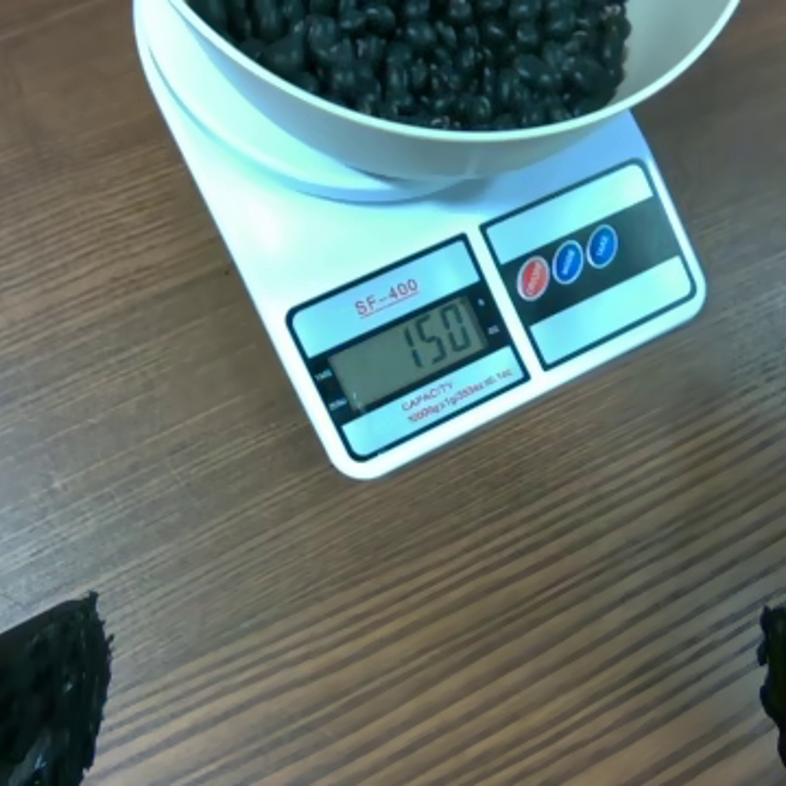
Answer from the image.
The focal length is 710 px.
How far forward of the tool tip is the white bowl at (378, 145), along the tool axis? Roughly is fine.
11 centimeters.
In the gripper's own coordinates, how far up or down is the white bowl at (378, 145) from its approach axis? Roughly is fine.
Up by 5 centimeters.
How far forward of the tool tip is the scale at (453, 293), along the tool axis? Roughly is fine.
16 centimeters.
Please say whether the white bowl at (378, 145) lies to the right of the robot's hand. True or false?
False.
